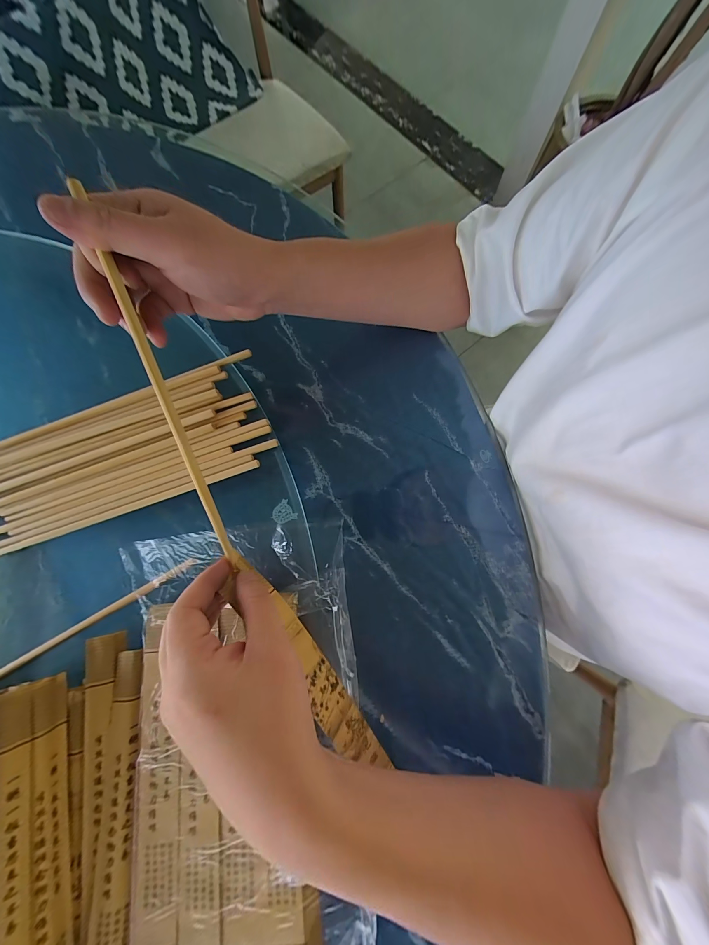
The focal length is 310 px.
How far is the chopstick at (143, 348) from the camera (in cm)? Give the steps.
Endpoints: (70, 178), (235, 564)
True span ≈ 28.0 cm
Span in pixels = √((235 - 70)² + (564 - 178)²) = 420 px
Distance = focal length × true span / span in pixels = 310 × 28.0 / 420 = 20.7 cm
